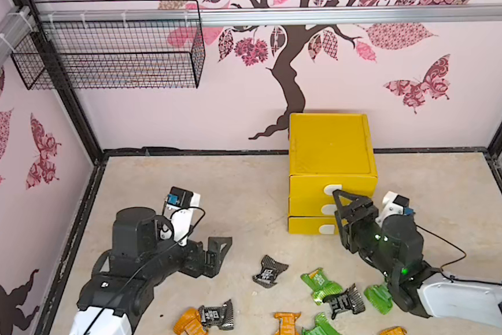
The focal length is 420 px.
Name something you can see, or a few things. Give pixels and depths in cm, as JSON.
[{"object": "black wire basket", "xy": [51, 55], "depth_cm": 99.7}]
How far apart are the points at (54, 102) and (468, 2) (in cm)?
102.9
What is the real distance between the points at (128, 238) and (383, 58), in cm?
78.5
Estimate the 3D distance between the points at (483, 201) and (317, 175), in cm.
53.8
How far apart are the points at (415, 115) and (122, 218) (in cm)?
89.0
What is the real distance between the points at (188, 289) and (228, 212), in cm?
22.9
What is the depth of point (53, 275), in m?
1.039
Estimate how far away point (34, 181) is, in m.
0.976
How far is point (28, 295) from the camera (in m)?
0.939
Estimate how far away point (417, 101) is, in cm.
116.5
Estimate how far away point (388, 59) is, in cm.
106.5
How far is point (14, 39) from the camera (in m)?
0.841
